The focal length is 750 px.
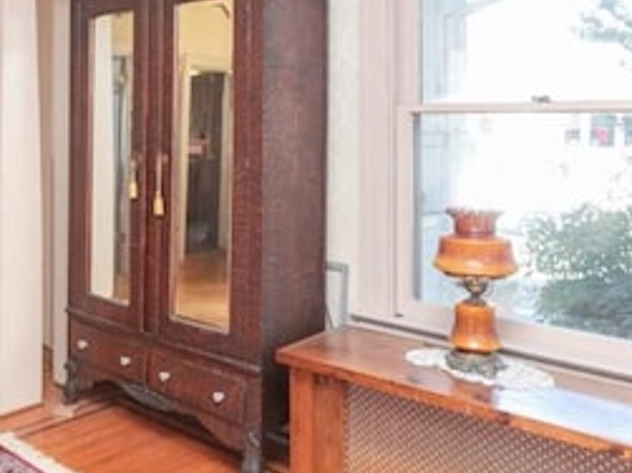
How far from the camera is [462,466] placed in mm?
2369

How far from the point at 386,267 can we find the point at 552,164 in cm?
64

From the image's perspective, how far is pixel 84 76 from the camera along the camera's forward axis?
300 centimetres

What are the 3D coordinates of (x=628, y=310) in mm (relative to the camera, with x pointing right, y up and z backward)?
(854, -194, -2463)

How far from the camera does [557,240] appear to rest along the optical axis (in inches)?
101

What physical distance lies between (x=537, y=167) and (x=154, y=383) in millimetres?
1552

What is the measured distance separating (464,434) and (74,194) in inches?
70.0

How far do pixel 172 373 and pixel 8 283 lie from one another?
3.01 feet

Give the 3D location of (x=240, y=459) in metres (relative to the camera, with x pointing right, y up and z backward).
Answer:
(-0.30, -0.80, -2.87)

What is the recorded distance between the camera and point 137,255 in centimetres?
289

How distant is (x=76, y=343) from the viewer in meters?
3.19

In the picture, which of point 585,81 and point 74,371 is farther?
point 74,371

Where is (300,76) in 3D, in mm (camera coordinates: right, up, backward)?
(-62, 568, -2670)

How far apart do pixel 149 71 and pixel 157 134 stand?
0.24m

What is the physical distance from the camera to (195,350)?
2.77 m

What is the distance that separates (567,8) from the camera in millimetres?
2446

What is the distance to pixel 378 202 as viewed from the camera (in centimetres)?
278

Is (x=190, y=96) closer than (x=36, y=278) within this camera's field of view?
Yes

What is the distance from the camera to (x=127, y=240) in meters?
2.93

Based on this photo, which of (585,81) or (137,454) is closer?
(585,81)

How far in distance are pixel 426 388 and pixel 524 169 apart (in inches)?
31.7
